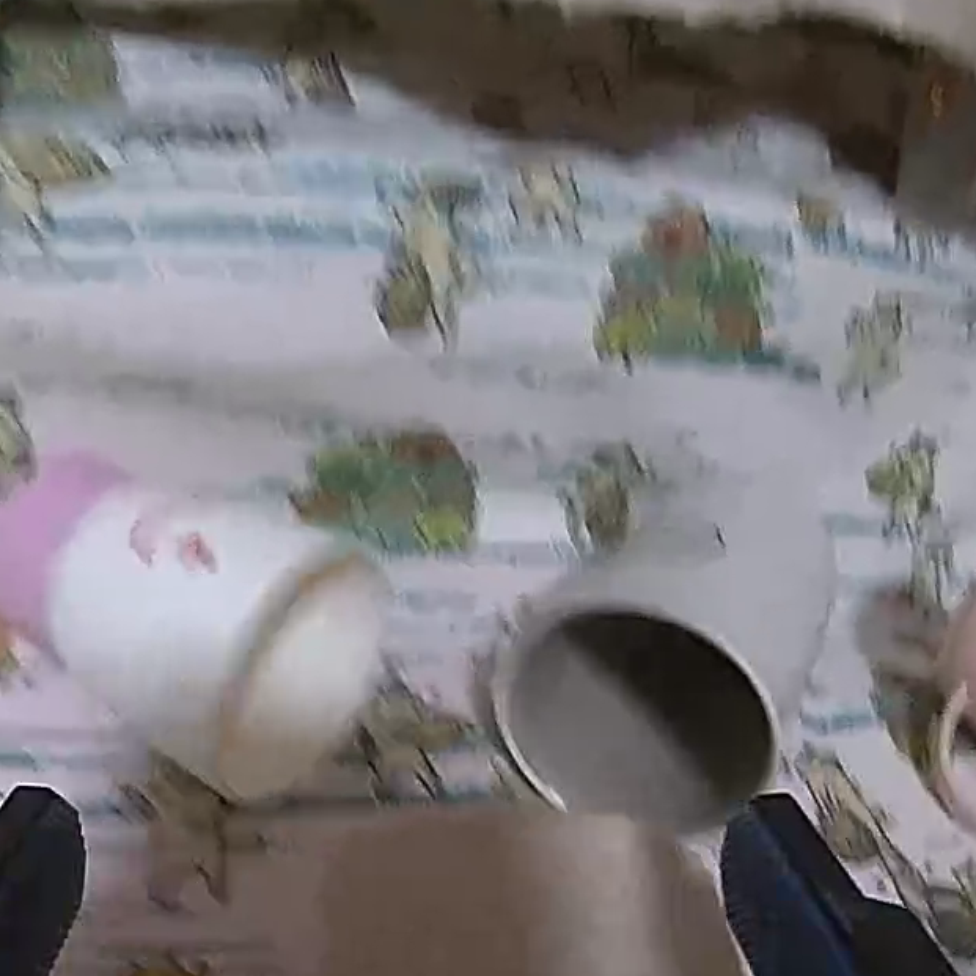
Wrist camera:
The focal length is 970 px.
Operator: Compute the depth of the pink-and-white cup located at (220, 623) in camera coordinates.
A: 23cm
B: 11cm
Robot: A: 23cm
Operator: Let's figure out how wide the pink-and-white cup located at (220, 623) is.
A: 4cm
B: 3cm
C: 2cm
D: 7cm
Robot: D: 7cm
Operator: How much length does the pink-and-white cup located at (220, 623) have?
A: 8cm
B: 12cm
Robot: B: 12cm
